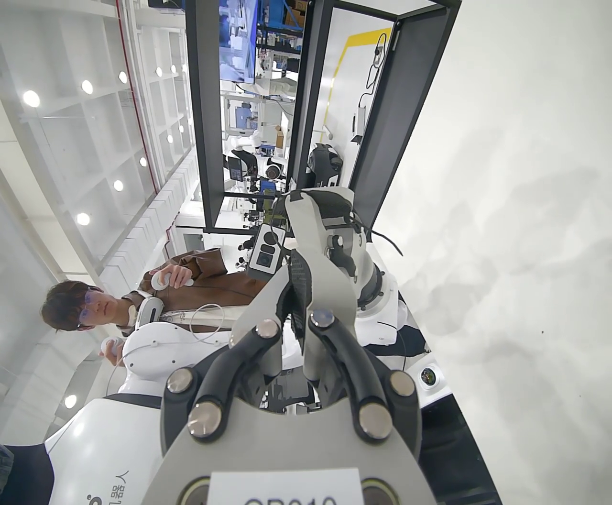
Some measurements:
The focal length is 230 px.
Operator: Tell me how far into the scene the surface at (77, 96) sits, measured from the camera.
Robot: roughly 2685 millimeters
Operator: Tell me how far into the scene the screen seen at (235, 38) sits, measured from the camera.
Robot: roughly 2175 millimeters
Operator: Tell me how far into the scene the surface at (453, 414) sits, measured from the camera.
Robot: roughly 552 millimeters
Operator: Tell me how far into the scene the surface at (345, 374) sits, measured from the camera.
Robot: roughly 69 millimeters
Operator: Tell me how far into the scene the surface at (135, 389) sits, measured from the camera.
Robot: roughly 378 millimeters
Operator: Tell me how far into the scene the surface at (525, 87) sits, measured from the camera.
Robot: roughly 223 millimeters
